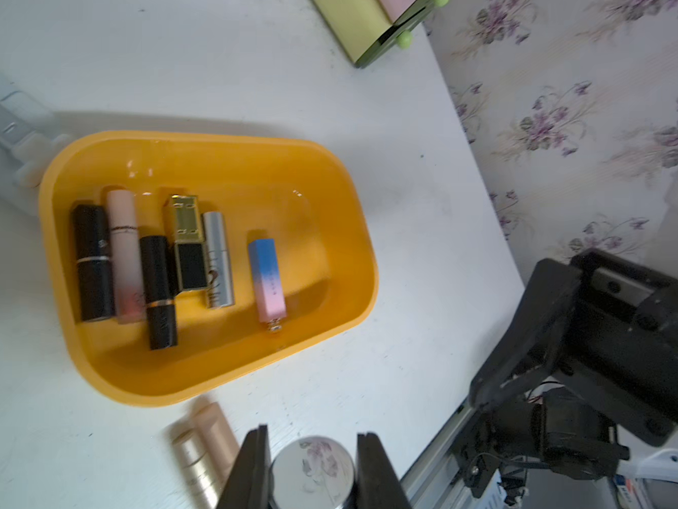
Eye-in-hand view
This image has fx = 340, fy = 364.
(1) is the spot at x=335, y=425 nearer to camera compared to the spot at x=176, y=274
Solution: no
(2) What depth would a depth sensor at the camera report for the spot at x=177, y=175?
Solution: approximately 28.1 cm
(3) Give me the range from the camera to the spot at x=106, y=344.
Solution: approximately 23.6 cm
